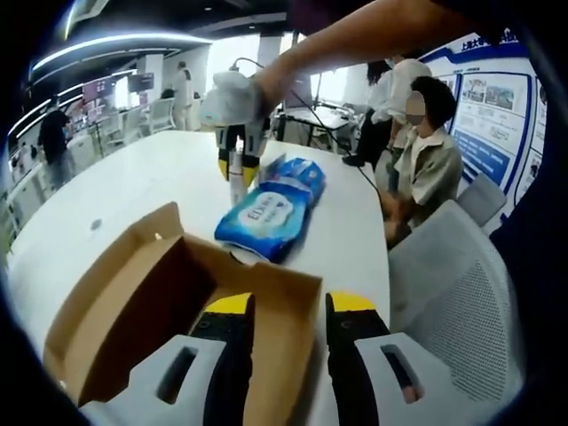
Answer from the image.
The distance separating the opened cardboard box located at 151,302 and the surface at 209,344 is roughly 5.4 inches.
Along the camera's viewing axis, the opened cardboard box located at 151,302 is 5.1 inches out.
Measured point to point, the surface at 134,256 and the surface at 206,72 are 217.2 inches apart.
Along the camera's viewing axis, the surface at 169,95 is 82.6 inches out.
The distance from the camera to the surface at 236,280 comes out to 7.7 inches.
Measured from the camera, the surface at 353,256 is 12.0 inches away.
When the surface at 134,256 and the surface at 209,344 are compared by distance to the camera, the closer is the surface at 209,344.
